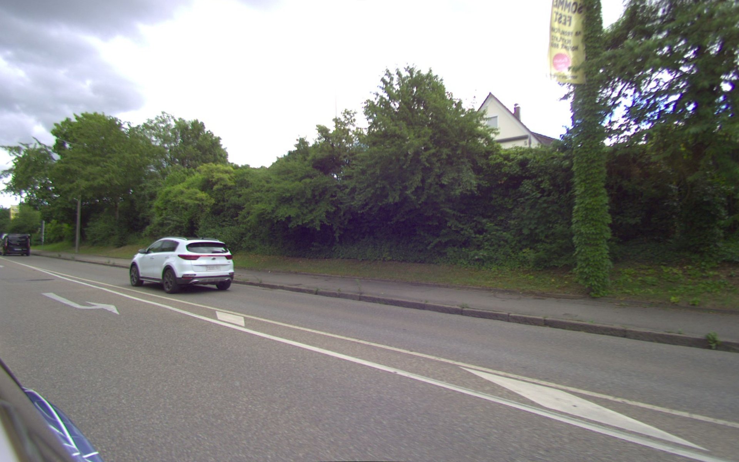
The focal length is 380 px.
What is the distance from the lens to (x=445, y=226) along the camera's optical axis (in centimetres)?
1423

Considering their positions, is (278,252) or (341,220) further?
(278,252)

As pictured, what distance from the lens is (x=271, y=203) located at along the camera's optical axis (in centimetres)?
1700

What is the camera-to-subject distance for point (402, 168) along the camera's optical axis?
12.5 meters

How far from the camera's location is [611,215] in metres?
8.93

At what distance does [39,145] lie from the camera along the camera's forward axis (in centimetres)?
4309

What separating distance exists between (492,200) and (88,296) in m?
12.5

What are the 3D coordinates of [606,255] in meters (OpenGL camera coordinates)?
(5.59, -0.57, -8.83)

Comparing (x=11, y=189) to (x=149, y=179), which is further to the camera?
(x=11, y=189)

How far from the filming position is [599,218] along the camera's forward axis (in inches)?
352

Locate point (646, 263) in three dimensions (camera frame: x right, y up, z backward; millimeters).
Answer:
(7368, -858, -10018)

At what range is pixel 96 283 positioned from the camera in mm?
13090

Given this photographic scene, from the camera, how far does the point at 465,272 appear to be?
1223 centimetres

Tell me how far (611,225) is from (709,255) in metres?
2.87

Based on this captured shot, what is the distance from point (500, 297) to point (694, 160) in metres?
5.83

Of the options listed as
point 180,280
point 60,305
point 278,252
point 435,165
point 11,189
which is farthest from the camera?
point 11,189

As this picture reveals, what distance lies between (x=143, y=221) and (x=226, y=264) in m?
30.8

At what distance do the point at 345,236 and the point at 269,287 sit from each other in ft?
19.3

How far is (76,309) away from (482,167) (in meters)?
12.1

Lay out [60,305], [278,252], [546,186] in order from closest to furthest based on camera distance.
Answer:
[60,305], [546,186], [278,252]

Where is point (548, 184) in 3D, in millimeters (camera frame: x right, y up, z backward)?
(5582, 1330, -11599)

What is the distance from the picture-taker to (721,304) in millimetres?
7615

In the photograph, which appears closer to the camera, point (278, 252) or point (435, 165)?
point (435, 165)
